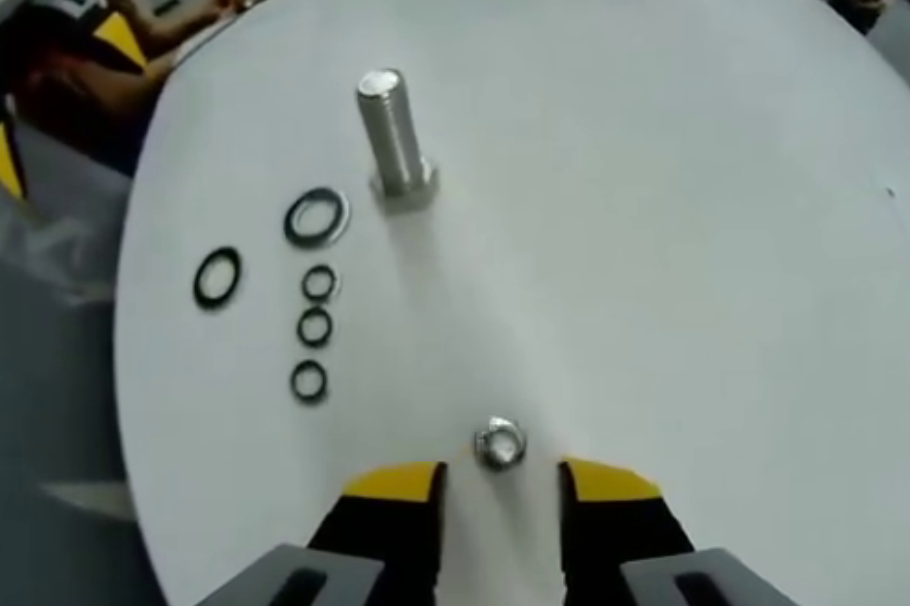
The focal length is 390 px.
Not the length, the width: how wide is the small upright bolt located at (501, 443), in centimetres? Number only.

1.9

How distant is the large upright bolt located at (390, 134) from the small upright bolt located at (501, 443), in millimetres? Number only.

126

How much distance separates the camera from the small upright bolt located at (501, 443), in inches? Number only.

5.5

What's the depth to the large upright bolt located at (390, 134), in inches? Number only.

5.6

